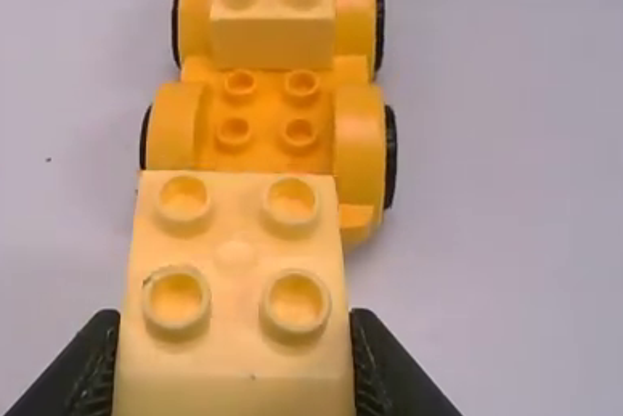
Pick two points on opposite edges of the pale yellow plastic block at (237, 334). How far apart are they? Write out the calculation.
True size ≈ 3.1 cm
Edges: (121, 334), (349, 334)
Size in the image = 349 - 121 = 228 px
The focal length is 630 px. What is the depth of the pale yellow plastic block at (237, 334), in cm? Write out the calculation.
Depth = focal length * true size / size in the image = 630 * 3.1 / 228 = 8.6 cm
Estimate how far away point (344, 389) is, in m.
0.081
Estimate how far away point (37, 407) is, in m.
0.064
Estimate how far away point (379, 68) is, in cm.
19.4
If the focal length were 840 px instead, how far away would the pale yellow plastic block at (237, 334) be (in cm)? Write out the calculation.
Depth = focal length * true size / size in the image = 840 * 3.1 / 228 = 11.4 cm
